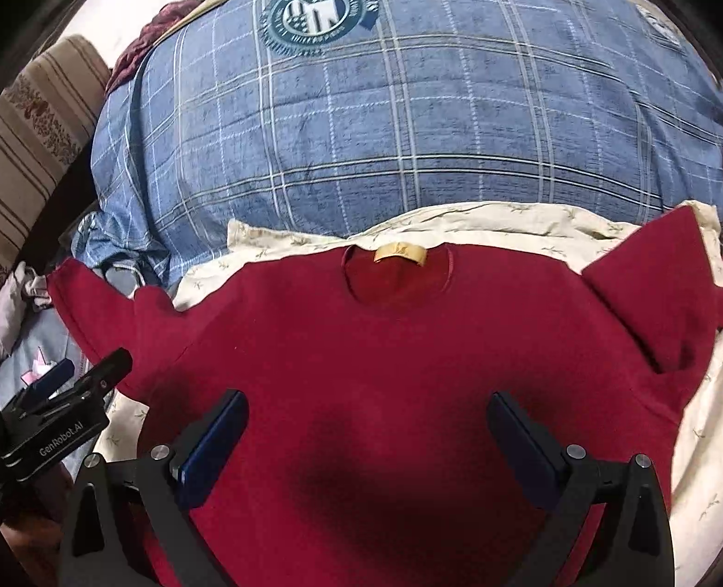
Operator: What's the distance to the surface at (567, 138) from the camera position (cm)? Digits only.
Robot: 21.8
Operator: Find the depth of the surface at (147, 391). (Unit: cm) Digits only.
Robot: 18.1
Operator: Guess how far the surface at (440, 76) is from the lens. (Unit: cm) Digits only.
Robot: 23.1
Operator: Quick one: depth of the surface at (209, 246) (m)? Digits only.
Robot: 0.372
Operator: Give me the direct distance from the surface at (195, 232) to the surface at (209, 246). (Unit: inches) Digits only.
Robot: 1.2
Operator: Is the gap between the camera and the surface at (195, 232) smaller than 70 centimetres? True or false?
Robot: True
